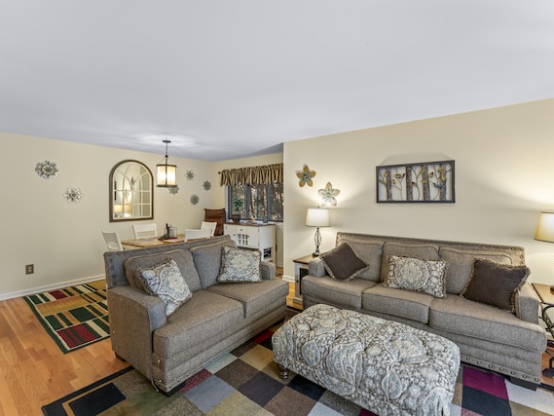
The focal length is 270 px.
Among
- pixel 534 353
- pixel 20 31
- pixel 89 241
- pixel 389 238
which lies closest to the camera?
pixel 20 31

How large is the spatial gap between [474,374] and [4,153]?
5961 millimetres

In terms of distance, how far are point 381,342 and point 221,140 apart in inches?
138

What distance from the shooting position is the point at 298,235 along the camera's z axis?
428cm

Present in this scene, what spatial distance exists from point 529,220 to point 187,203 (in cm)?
562

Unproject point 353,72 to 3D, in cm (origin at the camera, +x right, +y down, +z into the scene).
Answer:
(60, -104, 204)

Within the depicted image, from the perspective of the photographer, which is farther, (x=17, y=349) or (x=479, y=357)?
(x=17, y=349)

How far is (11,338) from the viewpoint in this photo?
109 inches

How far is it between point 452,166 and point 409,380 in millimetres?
2408

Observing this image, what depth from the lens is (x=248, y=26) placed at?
1.53 metres

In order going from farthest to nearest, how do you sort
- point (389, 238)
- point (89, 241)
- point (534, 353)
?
point (89, 241)
point (389, 238)
point (534, 353)

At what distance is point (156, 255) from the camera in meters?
2.57

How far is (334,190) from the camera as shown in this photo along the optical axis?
3.88m

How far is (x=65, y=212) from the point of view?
14.3ft

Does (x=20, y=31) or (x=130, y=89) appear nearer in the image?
(x=20, y=31)

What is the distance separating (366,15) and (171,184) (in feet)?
10.6

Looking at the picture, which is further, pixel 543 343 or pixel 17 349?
pixel 17 349

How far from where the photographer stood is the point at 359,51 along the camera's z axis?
5.77 ft

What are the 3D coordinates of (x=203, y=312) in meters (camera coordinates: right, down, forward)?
(-0.59, 0.85, 2.20)

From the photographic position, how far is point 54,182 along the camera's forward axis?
13.9 ft

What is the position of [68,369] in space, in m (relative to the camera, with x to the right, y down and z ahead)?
(-1.71, 1.33, 2.25)

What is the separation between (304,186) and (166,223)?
310 cm

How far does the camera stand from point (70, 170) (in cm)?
439
